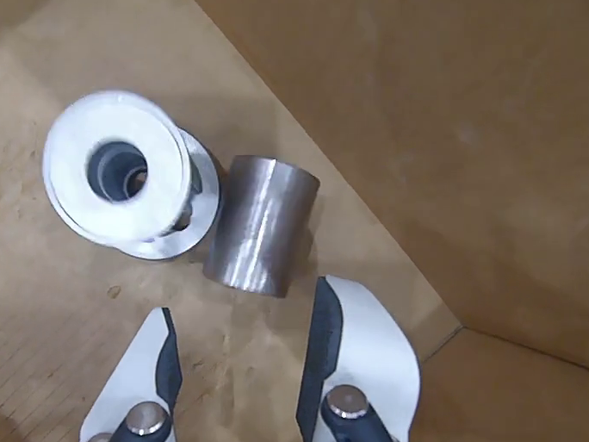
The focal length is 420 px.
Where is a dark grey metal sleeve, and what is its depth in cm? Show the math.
Location: (259, 227)
Opposite edges: (244, 291), (278, 160)
Span in pixels = √((278 − 244)² + (291 − 160)²) = 135 px
Physical span ≈ 5.2 cm
Distance from the camera = focal length × physical span ÷ span in pixels = 420 × 5.2 ÷ 135 = 16.2 cm
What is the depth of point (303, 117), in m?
0.186
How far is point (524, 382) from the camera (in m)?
0.161
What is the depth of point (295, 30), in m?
0.135
